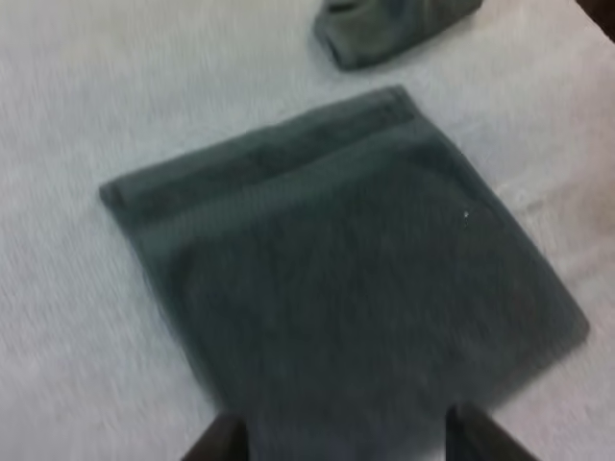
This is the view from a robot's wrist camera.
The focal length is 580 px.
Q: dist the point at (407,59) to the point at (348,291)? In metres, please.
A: 0.222
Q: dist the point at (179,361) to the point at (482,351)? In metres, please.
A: 0.212
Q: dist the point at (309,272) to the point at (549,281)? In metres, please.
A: 0.191
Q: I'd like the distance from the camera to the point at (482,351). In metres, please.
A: 0.422
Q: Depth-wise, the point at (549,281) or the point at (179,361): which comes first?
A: point at (179,361)
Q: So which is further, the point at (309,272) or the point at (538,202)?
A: point at (538,202)
